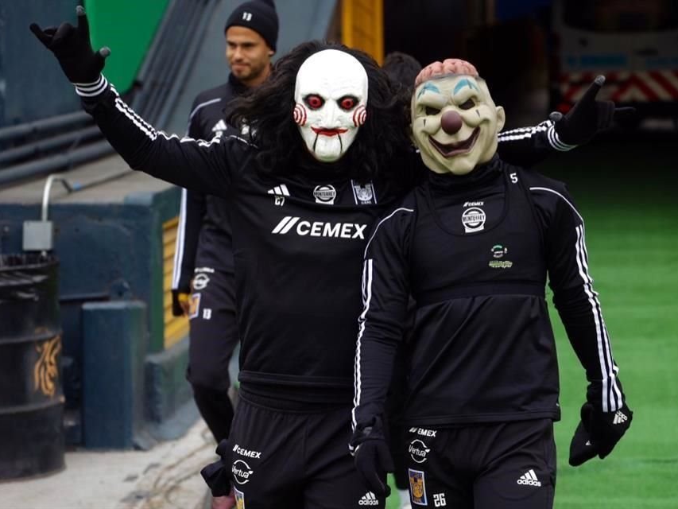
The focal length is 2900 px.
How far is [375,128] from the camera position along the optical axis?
8.48m

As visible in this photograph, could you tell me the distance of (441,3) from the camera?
132 feet

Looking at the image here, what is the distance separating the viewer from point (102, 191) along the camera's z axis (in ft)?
50.5

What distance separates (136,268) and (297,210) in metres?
6.31

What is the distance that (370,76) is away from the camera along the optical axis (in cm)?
862

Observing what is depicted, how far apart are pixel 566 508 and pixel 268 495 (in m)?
4.29

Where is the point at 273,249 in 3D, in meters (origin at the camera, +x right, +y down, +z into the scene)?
(-0.19, -0.01, 8.23)

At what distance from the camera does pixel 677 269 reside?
858 inches

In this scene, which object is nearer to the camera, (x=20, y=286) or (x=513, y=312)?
(x=513, y=312)

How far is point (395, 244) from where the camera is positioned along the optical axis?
8.00 meters

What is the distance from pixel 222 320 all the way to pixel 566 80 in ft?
94.7

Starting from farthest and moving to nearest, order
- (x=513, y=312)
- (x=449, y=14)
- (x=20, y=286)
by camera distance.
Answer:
(x=449, y=14), (x=20, y=286), (x=513, y=312)

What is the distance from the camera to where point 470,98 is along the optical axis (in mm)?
8345

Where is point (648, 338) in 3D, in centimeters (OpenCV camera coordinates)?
(193, 52, 1807)

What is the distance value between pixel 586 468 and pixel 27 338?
267cm

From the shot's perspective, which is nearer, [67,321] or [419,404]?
[419,404]

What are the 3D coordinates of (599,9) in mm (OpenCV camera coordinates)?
(3729, -3496, 41453)

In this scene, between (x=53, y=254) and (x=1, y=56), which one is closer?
(x=53, y=254)

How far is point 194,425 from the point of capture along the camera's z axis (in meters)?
15.1

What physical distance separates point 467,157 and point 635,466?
5.55 meters

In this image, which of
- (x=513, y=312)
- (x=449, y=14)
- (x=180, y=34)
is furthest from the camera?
(x=449, y=14)

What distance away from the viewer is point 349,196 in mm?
8305

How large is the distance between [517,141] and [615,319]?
10557 millimetres
